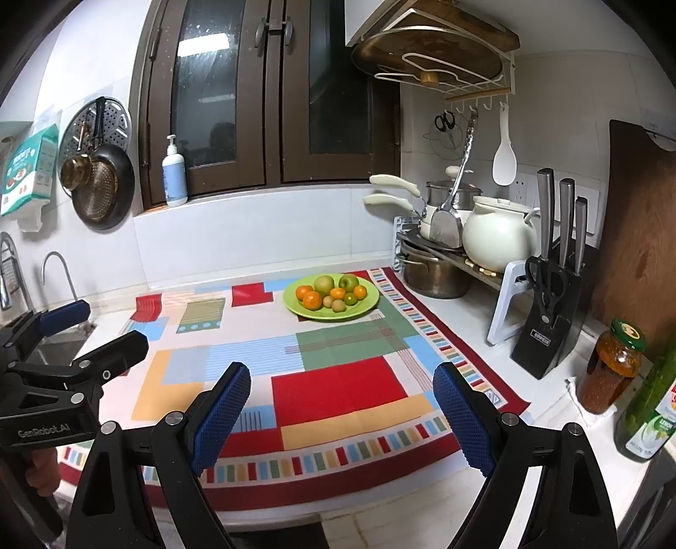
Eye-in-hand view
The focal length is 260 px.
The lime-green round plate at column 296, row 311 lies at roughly 53.0 cm from the camera.
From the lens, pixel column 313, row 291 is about 55.8 cm away.
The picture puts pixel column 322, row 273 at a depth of 70.7 cm.
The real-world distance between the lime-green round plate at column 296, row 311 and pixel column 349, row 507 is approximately 39.0 cm.
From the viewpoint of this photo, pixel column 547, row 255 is 29.6 cm away.
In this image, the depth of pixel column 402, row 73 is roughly 41.3 cm.
